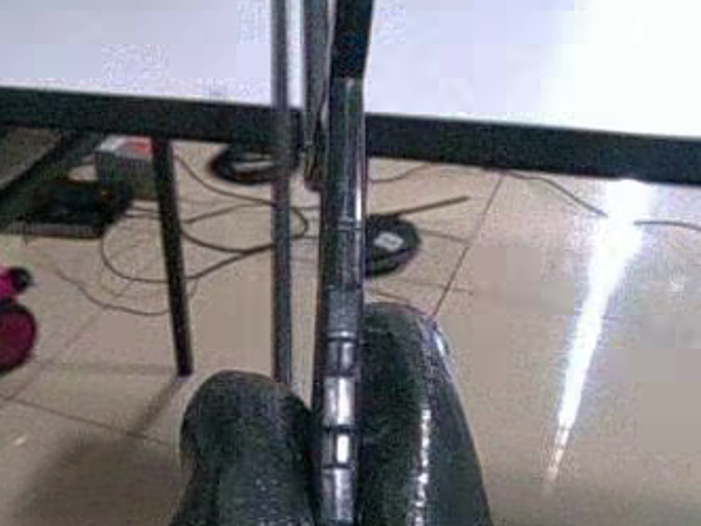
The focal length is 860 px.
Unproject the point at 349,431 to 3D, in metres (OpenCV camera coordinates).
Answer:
(0.000, 0.015, 0.076)

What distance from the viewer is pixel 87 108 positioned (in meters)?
0.392

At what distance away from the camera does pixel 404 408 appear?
0.250 ft

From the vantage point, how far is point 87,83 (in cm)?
39.8

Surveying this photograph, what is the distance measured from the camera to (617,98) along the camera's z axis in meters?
0.366

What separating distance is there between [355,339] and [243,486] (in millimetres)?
20

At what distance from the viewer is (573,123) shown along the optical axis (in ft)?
1.129

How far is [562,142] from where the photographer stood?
1.134 feet

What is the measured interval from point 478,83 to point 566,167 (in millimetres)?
59

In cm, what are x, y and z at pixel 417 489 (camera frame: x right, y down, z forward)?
(0.5, 1.8, 6.8)

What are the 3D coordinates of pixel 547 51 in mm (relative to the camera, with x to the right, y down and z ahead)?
(88, -95, 421)

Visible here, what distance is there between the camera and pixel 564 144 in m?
0.346

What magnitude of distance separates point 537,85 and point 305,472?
32.8 centimetres

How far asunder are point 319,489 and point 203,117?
31.9 cm

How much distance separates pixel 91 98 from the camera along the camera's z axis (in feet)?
1.273

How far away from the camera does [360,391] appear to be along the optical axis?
0.263 feet

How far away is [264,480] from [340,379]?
13mm
